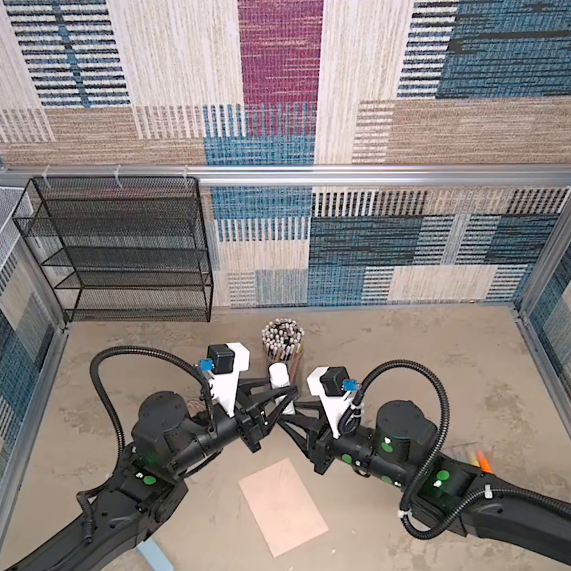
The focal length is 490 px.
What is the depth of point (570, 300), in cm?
108.6
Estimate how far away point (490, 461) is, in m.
0.952
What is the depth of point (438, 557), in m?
0.850
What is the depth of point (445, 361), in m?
1.130
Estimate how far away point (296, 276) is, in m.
1.201
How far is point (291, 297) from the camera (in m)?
1.233
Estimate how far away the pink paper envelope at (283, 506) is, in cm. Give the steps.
Edge pixels: (264, 468), (302, 543)
True size ≈ 15.8 cm
Apparent size = √((302 - 264)² + (543 - 468)²) = 84 px
Depth = focal length · true size / apparent size = 490 · 15.8 / 84 = 92.2 cm
